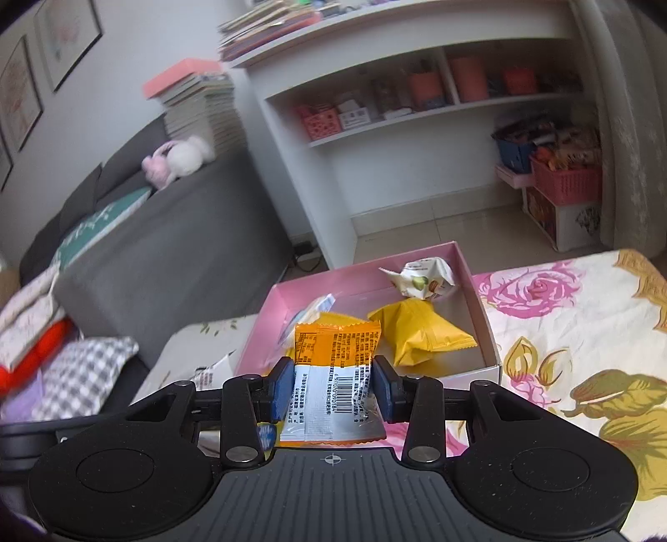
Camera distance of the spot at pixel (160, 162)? It's 74 cm away.
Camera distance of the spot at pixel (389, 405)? It's 9 cm away.
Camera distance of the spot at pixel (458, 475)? It's 5 cm away.
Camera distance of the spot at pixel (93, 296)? It's 45 cm away.
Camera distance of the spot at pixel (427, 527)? It's 4 cm away.
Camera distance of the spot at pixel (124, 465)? It's 4 cm away.
